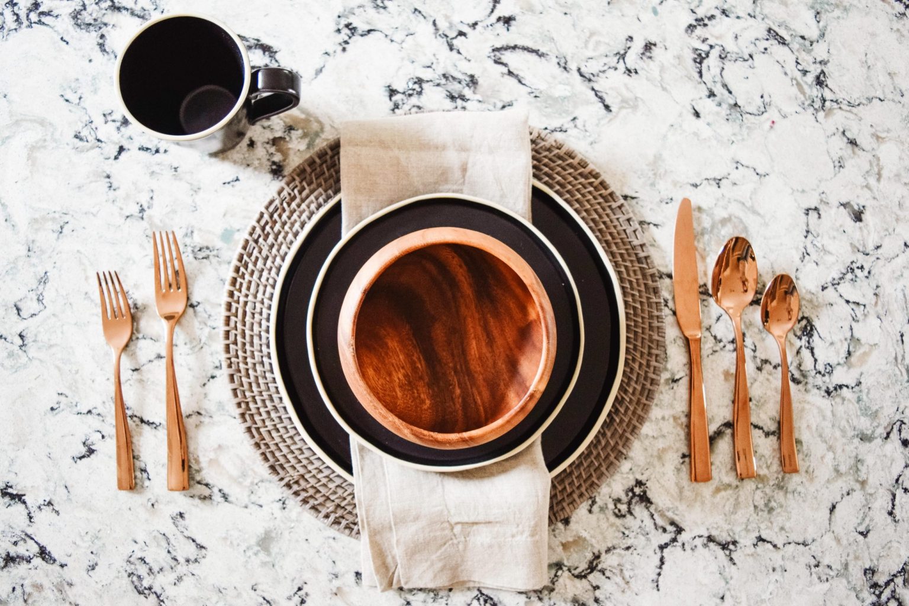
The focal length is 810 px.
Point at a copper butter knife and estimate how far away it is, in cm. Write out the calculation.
Position in the image: (692, 334)
Endpoints: (681, 203), (703, 479)
Apparent span = sqrt((703 - 681)^2 + (479 - 203)^2) = 277 px
Physical span ≈ 23.1 cm
Depth = focal length * physical span / apparent span = 810 * 23.1 / 277 = 67.5 cm
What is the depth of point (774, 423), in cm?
70.0
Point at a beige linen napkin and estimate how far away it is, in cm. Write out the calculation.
Position in the image: (406, 495)
Endpoints: (432, 113), (457, 586)
Apparent span = sqrt((457 - 432)^2 + (586 - 113)^2) = 474 px
Physical span ≈ 36.6 cm
Depth = focal length * physical span / apparent span = 810 * 36.6 / 474 = 62.5 cm
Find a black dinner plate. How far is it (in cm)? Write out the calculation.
Position in the image: (593, 328)
Endpoints: (272, 339), (621, 331)
Apparent span = sqrt((621 - 272)^2 + (339 - 331)^2) = 349 px
Physical span ≈ 27.2 cm
Depth = focal length * physical span / apparent span = 810 * 27.2 / 349 = 63.1 cm
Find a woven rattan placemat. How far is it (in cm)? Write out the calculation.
Position in the image: (267, 269)
Endpoints: (223, 349), (660, 309)
Apparent span = sqrt((660 - 223)^2 + (349 - 309)^2) = 439 px
Physical span ≈ 35.1 cm
Depth = focal length * physical span / apparent span = 810 * 35.1 / 439 = 64.8 cm
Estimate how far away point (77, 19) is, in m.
0.695
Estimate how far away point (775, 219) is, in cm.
70.8
